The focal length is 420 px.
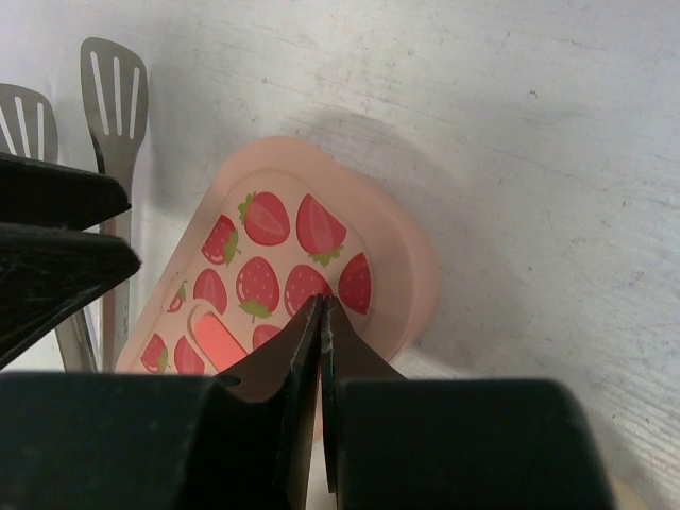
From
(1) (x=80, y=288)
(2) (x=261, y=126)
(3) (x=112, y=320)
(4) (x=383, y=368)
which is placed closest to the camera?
(4) (x=383, y=368)

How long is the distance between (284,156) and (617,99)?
124 mm

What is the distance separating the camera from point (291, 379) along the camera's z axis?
7.8cm

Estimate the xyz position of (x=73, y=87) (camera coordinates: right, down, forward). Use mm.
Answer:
(-195, -127, 302)

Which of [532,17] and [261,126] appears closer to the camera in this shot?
[532,17]

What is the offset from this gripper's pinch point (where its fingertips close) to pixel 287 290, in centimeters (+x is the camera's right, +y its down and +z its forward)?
(-1.4, -0.5, 1.1)

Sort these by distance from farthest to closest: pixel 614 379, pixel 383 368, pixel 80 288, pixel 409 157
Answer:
pixel 409 157 → pixel 614 379 → pixel 80 288 → pixel 383 368

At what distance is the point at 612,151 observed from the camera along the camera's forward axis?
0.153 m

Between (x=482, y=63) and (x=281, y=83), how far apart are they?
10.2cm

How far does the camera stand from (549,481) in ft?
0.098

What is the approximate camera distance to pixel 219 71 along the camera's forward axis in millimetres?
237

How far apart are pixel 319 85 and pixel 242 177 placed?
0.075 meters

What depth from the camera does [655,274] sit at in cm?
14.9

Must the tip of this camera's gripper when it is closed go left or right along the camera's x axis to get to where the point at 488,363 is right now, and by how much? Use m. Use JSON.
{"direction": "right", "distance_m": 0.070}

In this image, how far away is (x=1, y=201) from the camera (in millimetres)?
151

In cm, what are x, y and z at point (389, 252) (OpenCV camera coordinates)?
(1.6, -0.3, 13.9)

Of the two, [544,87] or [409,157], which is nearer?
[544,87]

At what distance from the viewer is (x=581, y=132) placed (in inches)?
6.18

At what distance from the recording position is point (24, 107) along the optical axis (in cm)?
30.0

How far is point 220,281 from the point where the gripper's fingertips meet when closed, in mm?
53

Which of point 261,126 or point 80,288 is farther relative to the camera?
point 261,126

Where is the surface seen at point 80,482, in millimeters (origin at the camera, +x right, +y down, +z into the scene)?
(-19, 16, 30)

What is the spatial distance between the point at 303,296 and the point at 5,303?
92mm

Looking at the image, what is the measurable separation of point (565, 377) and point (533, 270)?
4.4cm

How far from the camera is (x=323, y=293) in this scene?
152 mm

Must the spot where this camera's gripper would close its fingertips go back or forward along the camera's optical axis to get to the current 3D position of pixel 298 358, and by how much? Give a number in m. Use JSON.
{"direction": "back", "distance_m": 0.060}

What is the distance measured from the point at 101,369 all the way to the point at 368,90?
0.267 meters
